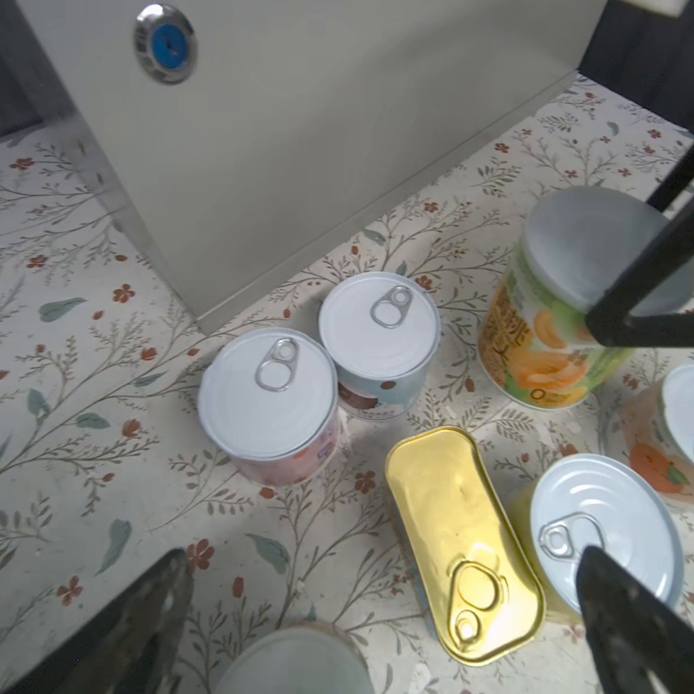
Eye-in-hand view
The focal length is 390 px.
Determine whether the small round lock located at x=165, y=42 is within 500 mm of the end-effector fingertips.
yes
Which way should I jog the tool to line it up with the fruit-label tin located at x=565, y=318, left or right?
right
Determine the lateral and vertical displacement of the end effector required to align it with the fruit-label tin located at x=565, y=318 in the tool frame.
right 81 mm, up 23 mm
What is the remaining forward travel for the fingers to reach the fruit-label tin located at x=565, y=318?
93 mm
